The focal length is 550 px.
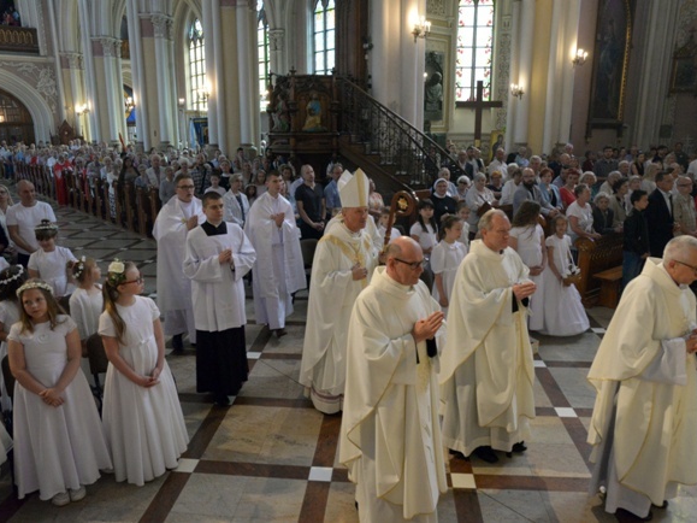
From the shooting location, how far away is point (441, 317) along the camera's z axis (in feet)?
9.34

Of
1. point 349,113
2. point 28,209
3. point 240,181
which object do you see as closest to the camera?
point 28,209

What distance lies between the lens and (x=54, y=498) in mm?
3686

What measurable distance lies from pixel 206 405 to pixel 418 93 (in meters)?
9.65

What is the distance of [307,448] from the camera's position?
4.39 metres

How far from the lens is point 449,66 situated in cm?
2174

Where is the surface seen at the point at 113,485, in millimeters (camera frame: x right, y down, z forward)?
(-1696, 1613, 3927)

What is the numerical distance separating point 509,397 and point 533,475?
25.8 inches

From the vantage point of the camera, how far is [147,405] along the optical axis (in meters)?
3.81

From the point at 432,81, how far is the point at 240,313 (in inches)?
730

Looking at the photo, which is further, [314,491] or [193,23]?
[193,23]

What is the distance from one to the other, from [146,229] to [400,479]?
10.6 m

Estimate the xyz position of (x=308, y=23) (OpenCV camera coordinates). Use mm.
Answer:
(-1802, -10754, 24739)

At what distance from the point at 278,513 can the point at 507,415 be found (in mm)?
1749

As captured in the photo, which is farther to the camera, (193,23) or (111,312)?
(193,23)

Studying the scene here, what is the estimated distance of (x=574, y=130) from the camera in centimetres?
1806

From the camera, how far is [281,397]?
5.22 m

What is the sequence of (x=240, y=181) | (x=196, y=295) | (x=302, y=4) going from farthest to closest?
(x=302, y=4), (x=240, y=181), (x=196, y=295)

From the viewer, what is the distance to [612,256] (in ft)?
27.3

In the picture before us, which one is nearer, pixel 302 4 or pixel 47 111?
pixel 302 4

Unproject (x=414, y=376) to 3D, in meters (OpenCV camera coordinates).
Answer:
(0.35, 0.61, 2.91)

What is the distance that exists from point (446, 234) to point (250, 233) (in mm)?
2395

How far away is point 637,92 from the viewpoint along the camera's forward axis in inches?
721
